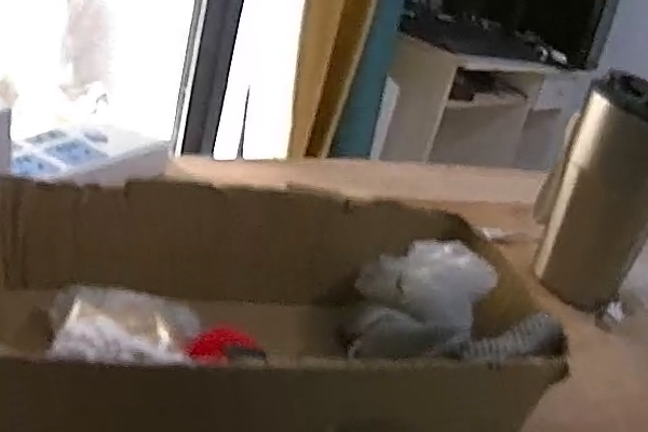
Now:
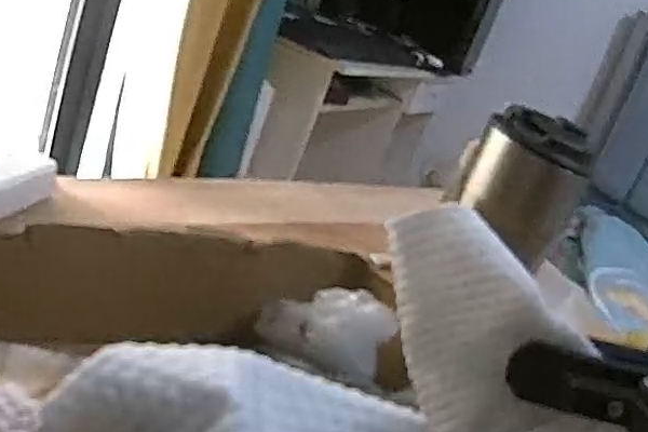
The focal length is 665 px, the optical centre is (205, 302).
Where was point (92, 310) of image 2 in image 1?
[191, 261]
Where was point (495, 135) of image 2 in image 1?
[595, 100]
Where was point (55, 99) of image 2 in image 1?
[184, 101]
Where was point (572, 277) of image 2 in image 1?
out of view
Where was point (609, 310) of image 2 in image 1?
out of view
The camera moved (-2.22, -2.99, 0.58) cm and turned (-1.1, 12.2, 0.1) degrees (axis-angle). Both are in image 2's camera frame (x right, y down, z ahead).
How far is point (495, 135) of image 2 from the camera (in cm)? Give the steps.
Same point in image 1: (595, 100)
Lens distortion: too large to triangulate
Depth ≈ 41.8 cm
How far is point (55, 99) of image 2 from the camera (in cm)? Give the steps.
Same point in image 1: (184, 101)
Lens distortion: too large to triangulate
Depth ≈ 131.3 cm
